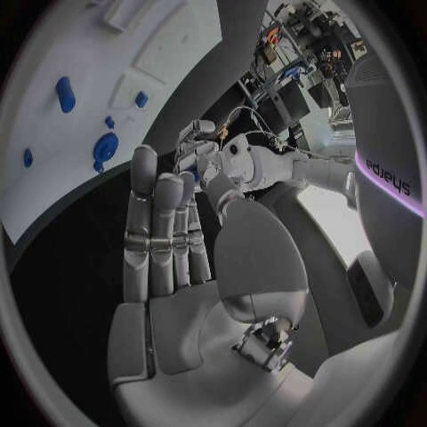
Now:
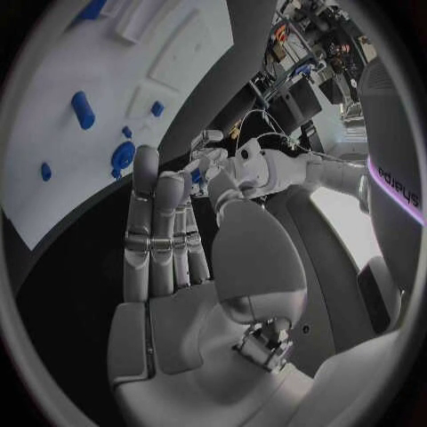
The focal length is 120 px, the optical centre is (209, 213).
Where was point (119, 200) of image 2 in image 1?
[104, 197]
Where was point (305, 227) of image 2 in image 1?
[292, 226]
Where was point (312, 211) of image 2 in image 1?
[299, 211]
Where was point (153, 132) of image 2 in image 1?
[137, 123]
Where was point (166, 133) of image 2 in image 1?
[152, 127]
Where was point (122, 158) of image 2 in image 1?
[104, 150]
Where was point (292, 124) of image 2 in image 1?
[280, 125]
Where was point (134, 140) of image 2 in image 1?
[117, 131]
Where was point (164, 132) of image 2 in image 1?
[149, 126]
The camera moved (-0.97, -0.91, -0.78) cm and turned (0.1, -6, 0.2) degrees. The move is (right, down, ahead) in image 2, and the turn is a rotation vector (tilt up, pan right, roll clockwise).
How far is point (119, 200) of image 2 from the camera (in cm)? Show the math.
In image 1: (104, 197)
Lens distortion: too large to triangulate
Depth ≈ 65.6 cm
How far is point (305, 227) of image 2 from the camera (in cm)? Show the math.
In image 1: (292, 226)
Lens distortion: too large to triangulate
Depth ≈ 169.1 cm
